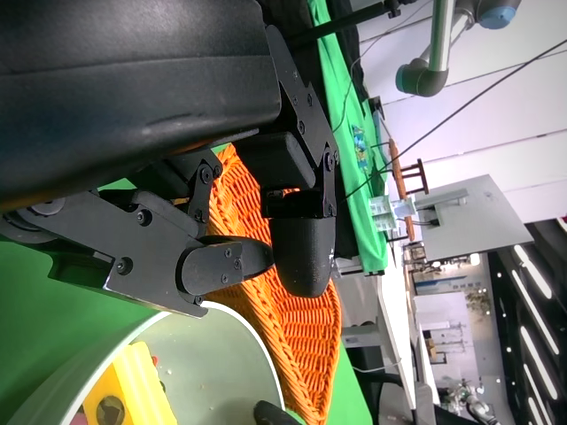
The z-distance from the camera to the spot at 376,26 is 1568 mm.
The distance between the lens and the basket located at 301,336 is 444 mm.
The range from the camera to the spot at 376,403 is 1618 mm.
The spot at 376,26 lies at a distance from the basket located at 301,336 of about 1555 mm.
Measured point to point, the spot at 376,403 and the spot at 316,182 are 1774 mm apart.
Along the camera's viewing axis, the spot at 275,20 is 753 mm out.
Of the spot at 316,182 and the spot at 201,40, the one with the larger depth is the spot at 316,182.
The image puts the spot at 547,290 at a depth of 4426 mm.
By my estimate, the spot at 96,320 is 239 mm from the camera.
